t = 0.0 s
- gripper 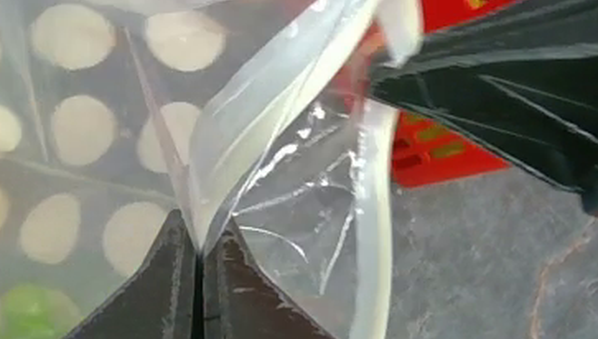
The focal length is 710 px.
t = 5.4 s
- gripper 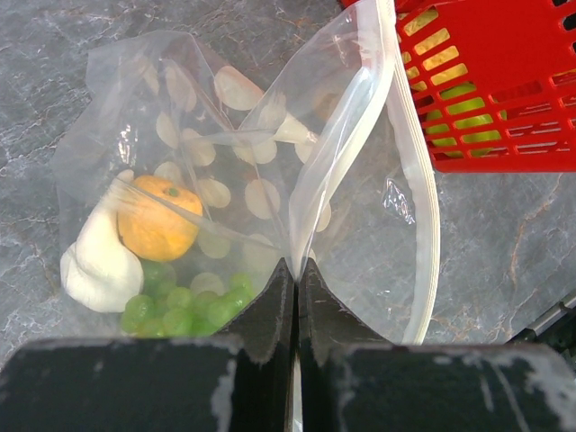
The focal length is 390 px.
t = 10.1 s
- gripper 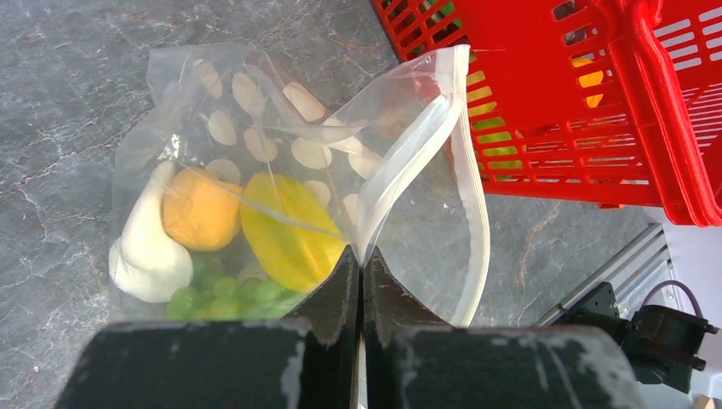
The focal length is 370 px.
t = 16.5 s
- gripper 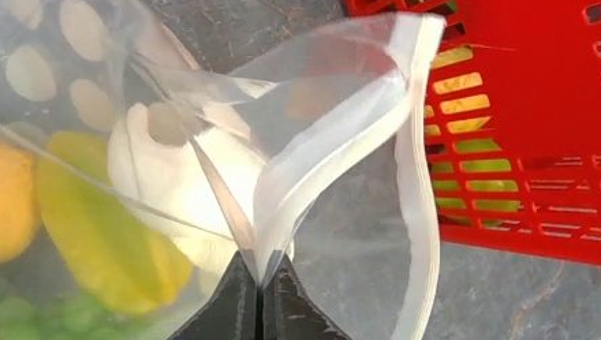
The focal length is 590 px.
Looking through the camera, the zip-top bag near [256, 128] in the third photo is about 314 millimetres away.
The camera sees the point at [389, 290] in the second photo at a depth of 388 millimetres.
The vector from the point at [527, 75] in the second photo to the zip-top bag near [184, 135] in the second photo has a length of 254 millimetres.
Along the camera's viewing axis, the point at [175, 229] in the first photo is 129 millimetres out.
